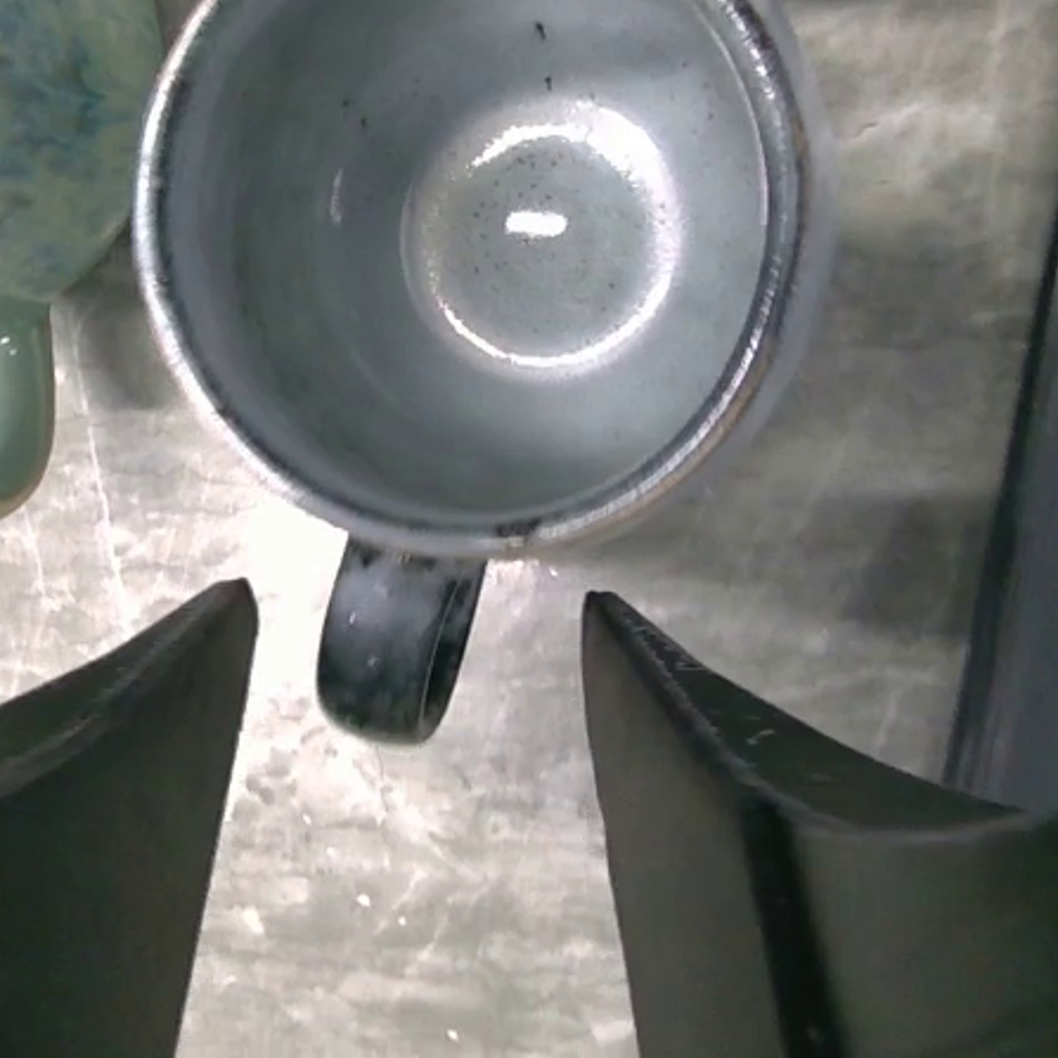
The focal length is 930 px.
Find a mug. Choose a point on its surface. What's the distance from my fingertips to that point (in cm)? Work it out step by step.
Where the fingertips would meet: at (416, 606), depth: about 14.9 cm
Mug: at (486, 181), depth: about 18.9 cm
Ahead = object depth - fingertip depth = 18.9 - 14.9 = 4.0 cm
Right of the fingertips: about 1.3 cm
Down from the fingertips: about -8.2 cm
Straight-line distance = sqrt(ahead^2 + right^2 + down^2) = sqrt(4.0^2 + 1.3^2 + (-8.2)^2) = 9.2 cm
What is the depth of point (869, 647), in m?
0.193
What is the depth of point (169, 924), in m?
0.101
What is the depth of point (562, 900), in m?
0.225
